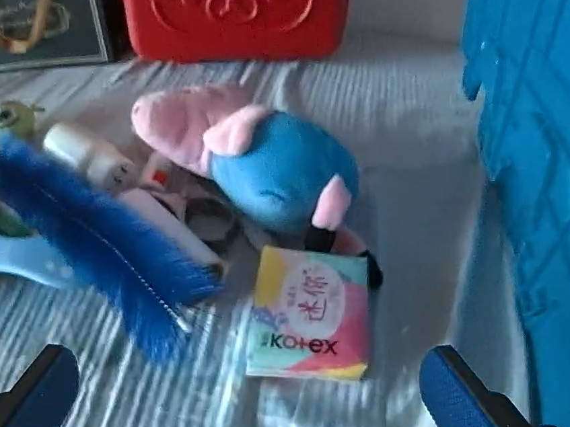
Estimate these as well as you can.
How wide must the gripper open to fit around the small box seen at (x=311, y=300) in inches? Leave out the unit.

3

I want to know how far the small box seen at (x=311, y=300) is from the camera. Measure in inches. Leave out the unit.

10

